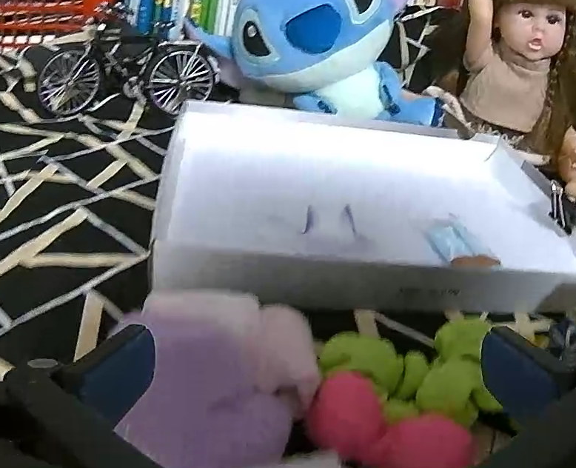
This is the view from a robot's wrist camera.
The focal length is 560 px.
what depth is pixel (30, 320) at
A: 0.570m
B: 0.119m
C: 0.260m
D: 1.249m

C

How far off is pixel (283, 73) from whoever took this picture?
A: 0.280m
B: 0.787m
C: 1.320m
D: 0.470m

D

Distance of pixel (367, 220) relative to pixel (30, 320)?
A: 0.411m
B: 0.235m
C: 0.719m

B

In terms of distance to the camera, which is greater: pixel (266, 46) or pixel (437, 254)?
A: pixel (437, 254)
B: pixel (266, 46)

B

Is pixel (390, 15) at less than 1.1m from the camera?
A: No
B: Yes

B

depth from camera for pixel (417, 380)
A: 0.228m
B: 0.337m

A

